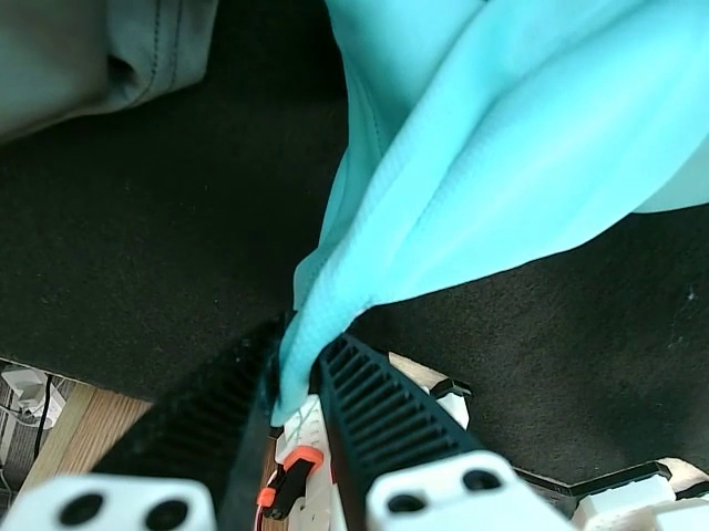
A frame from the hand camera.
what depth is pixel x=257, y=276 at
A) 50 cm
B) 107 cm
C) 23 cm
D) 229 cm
C)
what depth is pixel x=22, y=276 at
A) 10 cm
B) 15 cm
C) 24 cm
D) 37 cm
C)
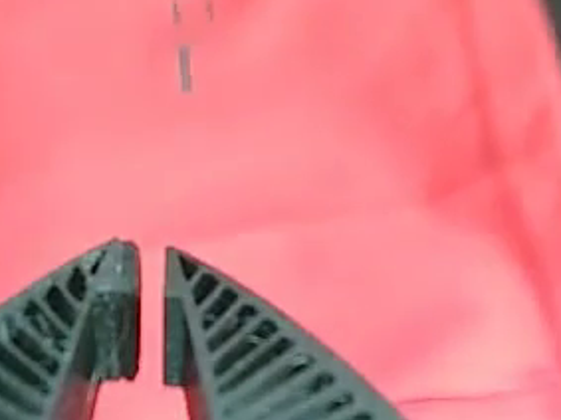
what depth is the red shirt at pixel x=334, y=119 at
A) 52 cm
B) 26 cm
B)
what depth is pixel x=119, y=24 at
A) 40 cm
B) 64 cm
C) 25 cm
C)
